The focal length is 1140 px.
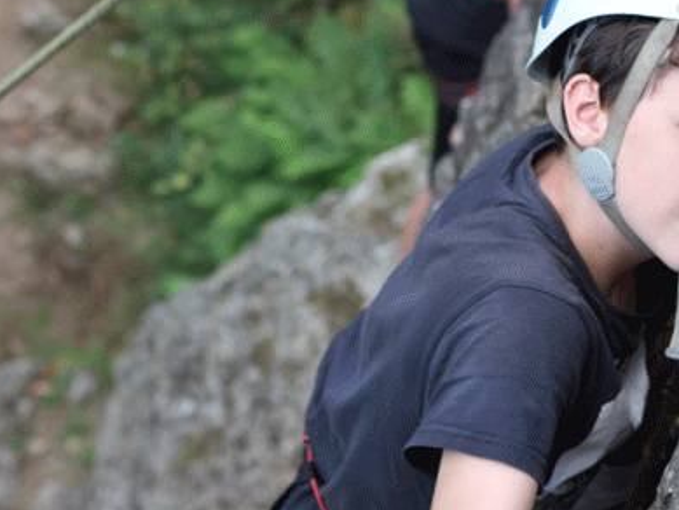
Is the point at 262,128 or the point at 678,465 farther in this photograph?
the point at 262,128

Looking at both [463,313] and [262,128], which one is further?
[262,128]

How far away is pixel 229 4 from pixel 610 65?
674 cm

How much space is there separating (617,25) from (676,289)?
551mm

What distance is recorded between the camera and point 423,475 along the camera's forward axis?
6.67ft

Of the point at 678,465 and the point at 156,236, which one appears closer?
the point at 678,465

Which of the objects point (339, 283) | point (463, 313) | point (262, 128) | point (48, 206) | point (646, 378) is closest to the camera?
point (463, 313)

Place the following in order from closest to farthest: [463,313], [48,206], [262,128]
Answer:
[463,313] < [262,128] < [48,206]

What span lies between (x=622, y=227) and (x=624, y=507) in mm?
759

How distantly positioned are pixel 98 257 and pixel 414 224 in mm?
4206

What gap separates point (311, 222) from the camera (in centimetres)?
584

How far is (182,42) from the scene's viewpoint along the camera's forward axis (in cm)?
857

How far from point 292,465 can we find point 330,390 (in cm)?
283

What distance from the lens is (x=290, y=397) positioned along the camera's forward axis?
5186mm

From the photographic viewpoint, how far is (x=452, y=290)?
1.92 m

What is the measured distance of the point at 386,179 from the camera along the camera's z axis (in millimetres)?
5847

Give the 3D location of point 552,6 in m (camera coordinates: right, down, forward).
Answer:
(0.41, -0.48, 2.20)

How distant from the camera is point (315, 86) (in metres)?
7.46

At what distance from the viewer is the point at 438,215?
2347mm

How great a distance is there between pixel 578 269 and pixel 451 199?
16.8 inches

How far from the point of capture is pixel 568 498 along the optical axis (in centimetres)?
221

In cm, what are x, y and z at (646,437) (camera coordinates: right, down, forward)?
(65, 39, 244)

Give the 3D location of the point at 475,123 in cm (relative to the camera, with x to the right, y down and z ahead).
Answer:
(50, -49, 419)
